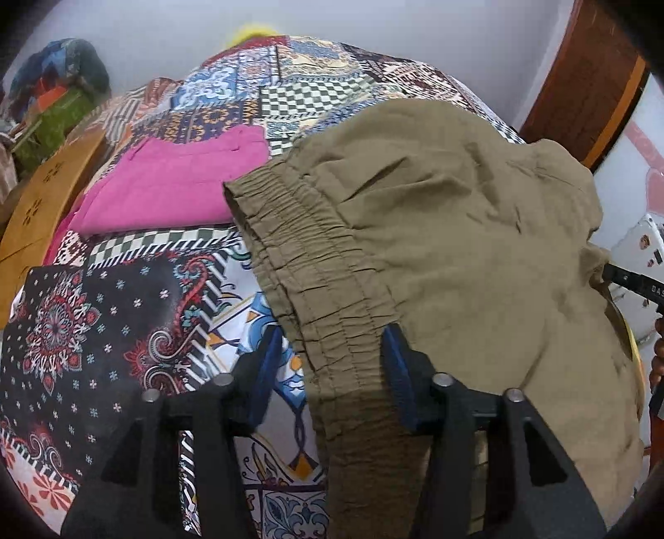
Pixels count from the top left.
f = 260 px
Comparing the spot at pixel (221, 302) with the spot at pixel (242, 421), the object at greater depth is the spot at pixel (221, 302).
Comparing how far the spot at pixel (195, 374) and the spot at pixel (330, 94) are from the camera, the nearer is the spot at pixel (195, 374).
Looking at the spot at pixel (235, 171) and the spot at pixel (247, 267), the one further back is the spot at pixel (235, 171).
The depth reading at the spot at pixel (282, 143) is 32.3 centimeters.
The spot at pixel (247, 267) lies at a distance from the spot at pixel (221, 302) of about 3.2 centimeters.
